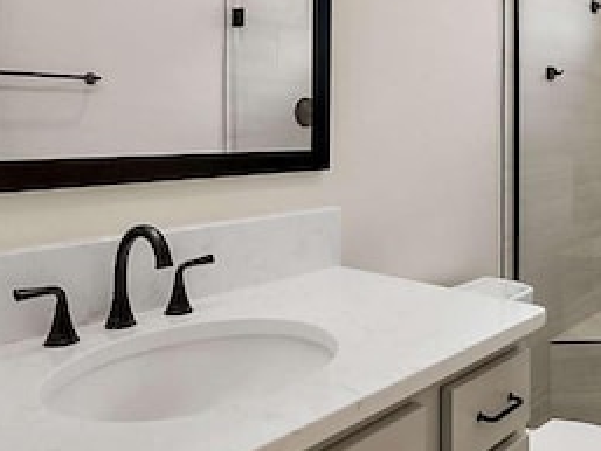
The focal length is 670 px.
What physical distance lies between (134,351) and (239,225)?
348 millimetres

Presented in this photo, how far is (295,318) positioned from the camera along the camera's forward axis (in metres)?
1.20

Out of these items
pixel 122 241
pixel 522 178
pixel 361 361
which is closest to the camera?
pixel 361 361

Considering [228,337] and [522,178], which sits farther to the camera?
[522,178]

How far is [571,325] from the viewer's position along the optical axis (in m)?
2.28

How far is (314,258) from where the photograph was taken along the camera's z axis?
5.01ft

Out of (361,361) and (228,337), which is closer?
(361,361)

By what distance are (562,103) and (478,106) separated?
41cm

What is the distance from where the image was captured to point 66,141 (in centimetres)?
117

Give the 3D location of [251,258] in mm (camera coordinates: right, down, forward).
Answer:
(-91, 60, 1419)

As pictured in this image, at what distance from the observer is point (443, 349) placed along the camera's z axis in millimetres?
996

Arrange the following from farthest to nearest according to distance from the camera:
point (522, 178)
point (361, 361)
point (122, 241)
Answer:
point (522, 178)
point (122, 241)
point (361, 361)

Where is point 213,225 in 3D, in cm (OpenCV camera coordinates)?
(-16, -1, 136)

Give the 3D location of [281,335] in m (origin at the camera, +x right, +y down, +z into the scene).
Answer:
(-0.02, 0.18, 1.21)

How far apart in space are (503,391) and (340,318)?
30cm

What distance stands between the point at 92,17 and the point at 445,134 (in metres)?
1.06

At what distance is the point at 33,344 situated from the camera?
1.12m

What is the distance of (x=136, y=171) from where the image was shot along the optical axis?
1249mm

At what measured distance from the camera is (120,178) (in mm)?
1233

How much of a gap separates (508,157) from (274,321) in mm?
1264

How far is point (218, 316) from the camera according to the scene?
124 cm

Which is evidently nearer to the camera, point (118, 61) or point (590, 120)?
point (118, 61)

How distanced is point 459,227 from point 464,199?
0.09 metres
